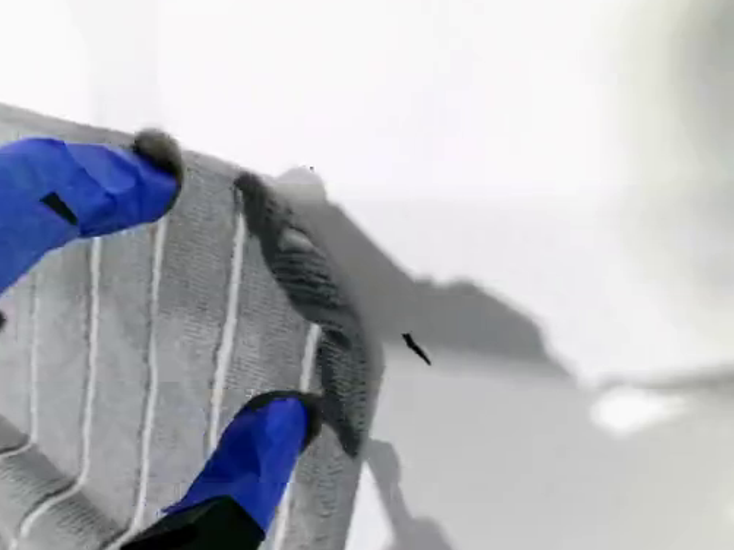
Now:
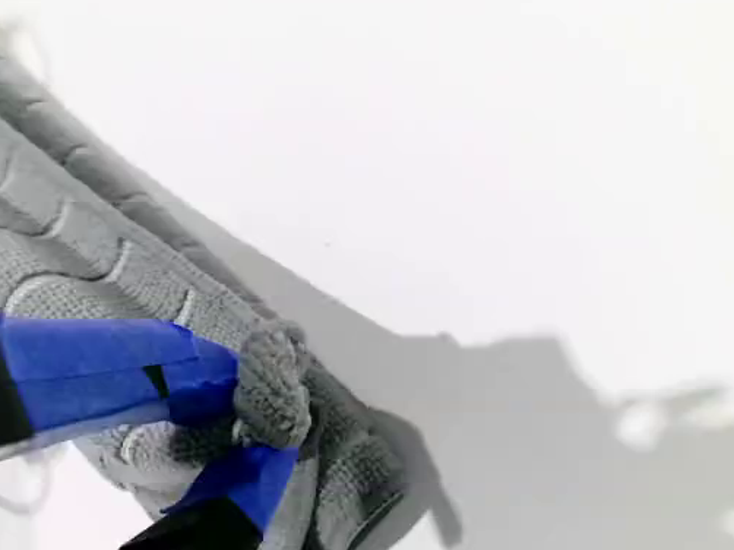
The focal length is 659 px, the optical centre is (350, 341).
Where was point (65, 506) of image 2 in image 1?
out of view
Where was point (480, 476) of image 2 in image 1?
out of view
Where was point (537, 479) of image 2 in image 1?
out of view
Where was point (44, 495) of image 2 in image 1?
out of view
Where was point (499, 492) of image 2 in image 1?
out of view
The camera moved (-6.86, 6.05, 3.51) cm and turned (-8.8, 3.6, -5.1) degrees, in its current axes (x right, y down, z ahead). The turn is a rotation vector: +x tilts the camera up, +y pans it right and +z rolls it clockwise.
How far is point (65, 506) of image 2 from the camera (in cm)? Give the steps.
In image 1: out of view, so can't triangulate
Depth by eye: about 27.9 cm
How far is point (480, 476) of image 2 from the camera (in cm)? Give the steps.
In image 1: out of view, so can't triangulate
Depth by eye: about 17.5 cm
